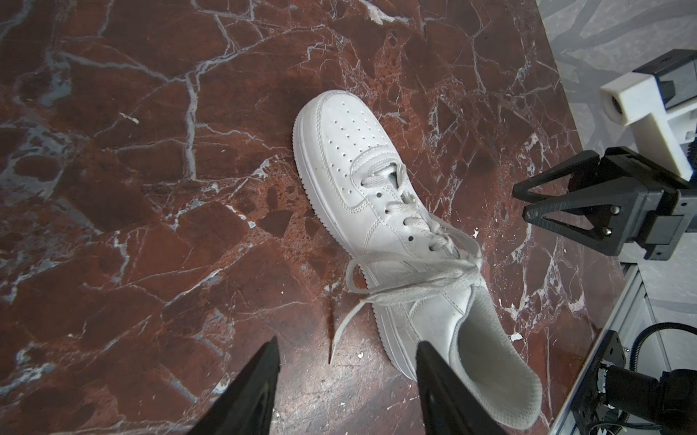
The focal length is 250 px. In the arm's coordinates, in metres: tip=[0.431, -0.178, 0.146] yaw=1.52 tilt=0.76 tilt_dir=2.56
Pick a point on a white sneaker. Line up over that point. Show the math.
White sneaker: pixel (427, 293)
Spot straight below the gripper: (277, 304)
Offset right in the image ≈ 0.087 m
Offset up in the image ≈ 0.012 m
Image right, in the arm's axes = (cos(yaw), sin(yaw)) = (cos(1.52), sin(1.52)) = (0.051, 0.999)
Image up, in the arm's axes = (-sin(yaw), cos(yaw)) = (-0.999, 0.051)
Move = offset right * image right + offset up * image up = 0.087 * (0.051, 0.999) + 0.012 * (-0.999, 0.051) = (-0.008, 0.088) m
New position = tip + move = (0.431, -0.178) + (-0.008, 0.088) = (0.423, -0.090) m
Distance to move = sqrt((-0.008)^2 + 0.088^2) = 0.088 m
Already lined up (within 0.02 m)? 0.088 >= 0.02, so no
